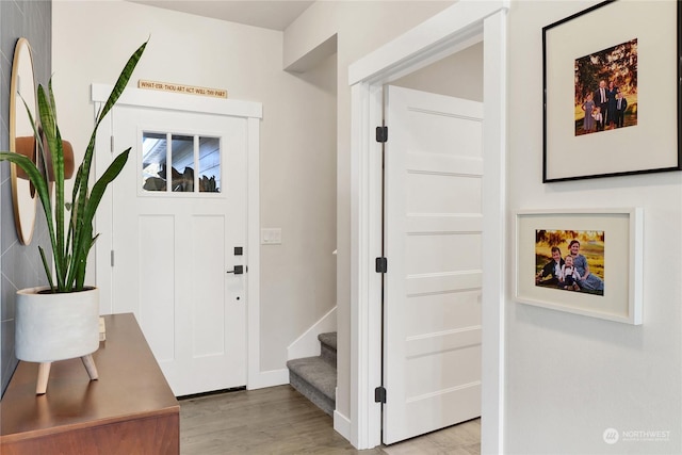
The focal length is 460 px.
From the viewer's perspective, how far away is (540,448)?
1503 millimetres

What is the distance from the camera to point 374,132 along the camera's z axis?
98.3 inches

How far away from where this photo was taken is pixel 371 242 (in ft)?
8.15

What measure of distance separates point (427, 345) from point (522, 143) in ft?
4.70

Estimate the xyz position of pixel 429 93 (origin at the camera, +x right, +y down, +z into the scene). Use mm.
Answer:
(511, -771, 2656)

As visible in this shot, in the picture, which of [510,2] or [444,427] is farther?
[444,427]

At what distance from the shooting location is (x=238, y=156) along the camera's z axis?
3361 mm

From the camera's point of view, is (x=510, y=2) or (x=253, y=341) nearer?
(x=510, y=2)

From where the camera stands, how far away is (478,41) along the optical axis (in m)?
1.86

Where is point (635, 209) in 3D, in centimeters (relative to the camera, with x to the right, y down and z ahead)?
(77, -5, 121)

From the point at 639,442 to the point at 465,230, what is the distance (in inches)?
63.4

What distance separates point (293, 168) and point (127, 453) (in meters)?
2.65

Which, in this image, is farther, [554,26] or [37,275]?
[37,275]

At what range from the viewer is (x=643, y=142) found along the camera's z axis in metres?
1.21

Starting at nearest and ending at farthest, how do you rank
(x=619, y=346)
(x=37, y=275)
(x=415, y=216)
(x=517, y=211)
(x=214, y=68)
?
1. (x=619, y=346)
2. (x=517, y=211)
3. (x=37, y=275)
4. (x=415, y=216)
5. (x=214, y=68)

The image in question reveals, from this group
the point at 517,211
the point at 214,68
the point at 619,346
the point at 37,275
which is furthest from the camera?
the point at 214,68

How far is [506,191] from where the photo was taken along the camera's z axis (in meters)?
1.62

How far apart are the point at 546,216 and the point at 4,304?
5.25ft

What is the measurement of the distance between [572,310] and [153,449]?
120 centimetres

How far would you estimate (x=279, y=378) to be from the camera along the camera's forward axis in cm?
350

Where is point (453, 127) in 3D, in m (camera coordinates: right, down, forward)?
(0.66, -0.59, 2.73)

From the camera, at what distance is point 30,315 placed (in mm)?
1123

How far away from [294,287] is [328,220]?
0.59 metres
